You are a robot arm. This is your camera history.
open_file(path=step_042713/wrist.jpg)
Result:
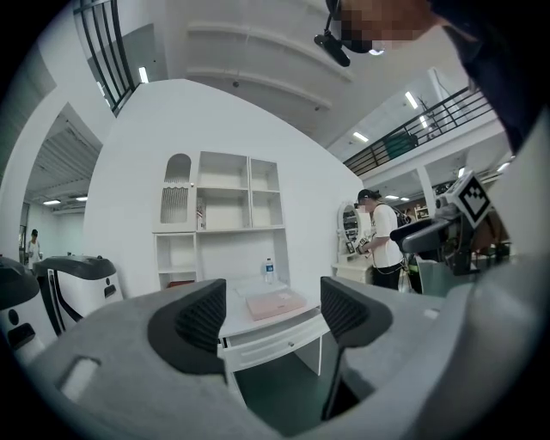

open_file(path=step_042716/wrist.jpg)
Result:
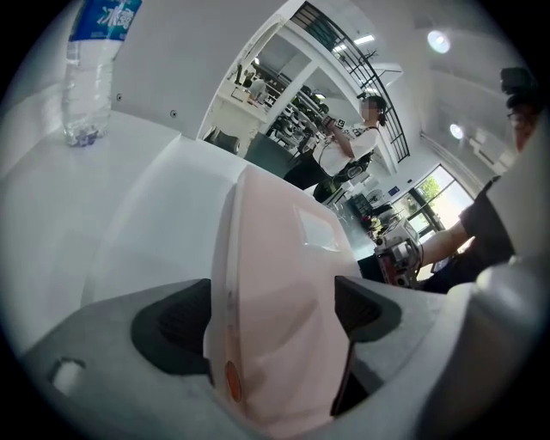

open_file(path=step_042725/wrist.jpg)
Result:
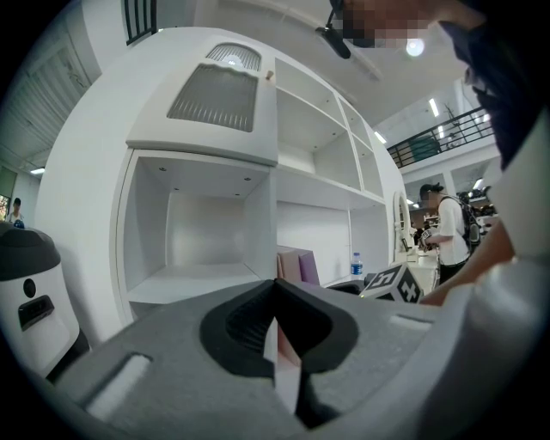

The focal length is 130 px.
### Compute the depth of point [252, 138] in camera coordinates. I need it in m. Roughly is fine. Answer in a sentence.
In this image, the depth of point [252, 138] is roughly 0.24 metres.

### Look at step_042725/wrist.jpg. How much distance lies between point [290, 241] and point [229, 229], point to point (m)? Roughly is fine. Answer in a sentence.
A straight line from point [290, 241] to point [229, 229] would be 0.28 metres long.

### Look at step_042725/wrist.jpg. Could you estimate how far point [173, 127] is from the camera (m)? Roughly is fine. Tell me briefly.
The photo places point [173, 127] at a depth of 0.17 metres.

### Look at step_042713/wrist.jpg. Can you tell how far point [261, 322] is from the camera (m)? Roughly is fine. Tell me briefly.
Point [261, 322] sits 0.52 metres from the camera.

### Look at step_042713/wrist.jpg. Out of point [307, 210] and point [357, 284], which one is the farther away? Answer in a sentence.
Ranking point [307, 210] and point [357, 284] by depth, the farther comes out as point [307, 210].

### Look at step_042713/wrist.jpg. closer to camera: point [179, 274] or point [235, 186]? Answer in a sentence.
Comparing how far point [179, 274] and point [235, 186] are from the camera, the nearer is point [179, 274].

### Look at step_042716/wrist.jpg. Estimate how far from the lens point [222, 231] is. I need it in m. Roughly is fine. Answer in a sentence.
From where the picture was taken, point [222, 231] is about 0.14 metres away.

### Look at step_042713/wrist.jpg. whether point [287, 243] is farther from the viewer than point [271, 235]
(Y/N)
N

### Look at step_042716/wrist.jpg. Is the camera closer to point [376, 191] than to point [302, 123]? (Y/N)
N

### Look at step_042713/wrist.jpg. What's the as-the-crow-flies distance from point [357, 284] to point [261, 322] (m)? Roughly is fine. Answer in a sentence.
The actual distance between point [357, 284] and point [261, 322] is close to 0.66 metres.

